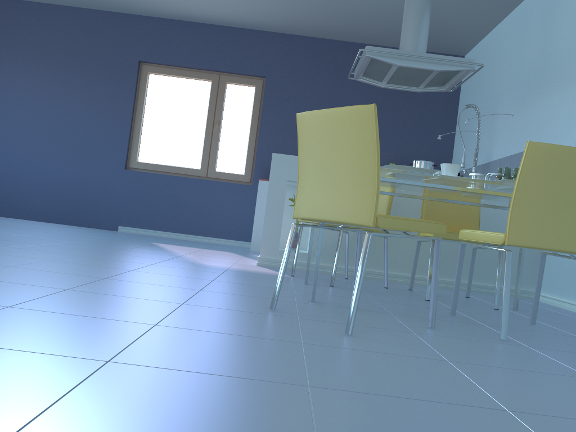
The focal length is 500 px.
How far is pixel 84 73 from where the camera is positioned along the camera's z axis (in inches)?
225

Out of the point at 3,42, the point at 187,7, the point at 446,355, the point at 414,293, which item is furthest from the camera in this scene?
the point at 3,42

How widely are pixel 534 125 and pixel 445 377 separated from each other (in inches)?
130

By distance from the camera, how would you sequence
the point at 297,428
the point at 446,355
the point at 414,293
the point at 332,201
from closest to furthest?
the point at 297,428 < the point at 446,355 < the point at 332,201 < the point at 414,293

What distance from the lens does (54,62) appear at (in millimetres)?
5722

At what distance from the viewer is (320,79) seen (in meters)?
5.74

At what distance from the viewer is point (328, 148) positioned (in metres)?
1.64

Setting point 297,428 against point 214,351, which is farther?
point 214,351

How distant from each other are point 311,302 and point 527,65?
10.5 feet

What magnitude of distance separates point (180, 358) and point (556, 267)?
9.93 feet

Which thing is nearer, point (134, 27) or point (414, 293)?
point (414, 293)

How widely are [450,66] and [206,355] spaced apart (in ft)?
10.3

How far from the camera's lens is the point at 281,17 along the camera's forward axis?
5.31 meters

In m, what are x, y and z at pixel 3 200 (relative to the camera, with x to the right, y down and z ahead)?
(-3.25, -0.18, 5.69)

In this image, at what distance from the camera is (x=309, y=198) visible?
171 centimetres

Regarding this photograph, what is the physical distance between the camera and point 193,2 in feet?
17.1

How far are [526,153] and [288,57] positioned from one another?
4393mm

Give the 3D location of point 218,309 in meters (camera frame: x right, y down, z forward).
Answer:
(-0.23, 0.31, 1.64)

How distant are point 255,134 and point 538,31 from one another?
301 centimetres

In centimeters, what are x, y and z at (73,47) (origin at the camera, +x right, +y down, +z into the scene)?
(-246, -193, 573)

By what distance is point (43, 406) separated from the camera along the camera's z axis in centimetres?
72

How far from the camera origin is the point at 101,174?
18.7 ft
